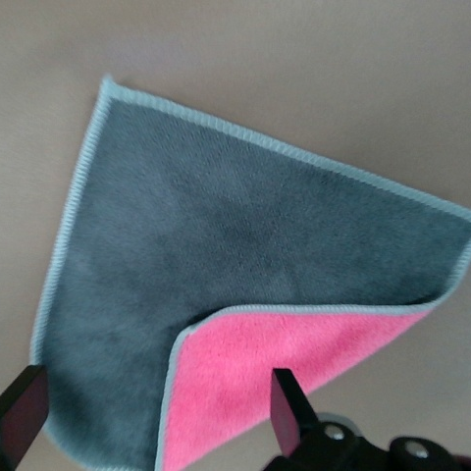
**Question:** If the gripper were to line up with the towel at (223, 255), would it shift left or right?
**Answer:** right

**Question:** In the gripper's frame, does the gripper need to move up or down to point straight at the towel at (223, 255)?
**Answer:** up

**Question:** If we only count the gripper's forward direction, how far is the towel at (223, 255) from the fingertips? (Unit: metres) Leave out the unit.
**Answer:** 0.063

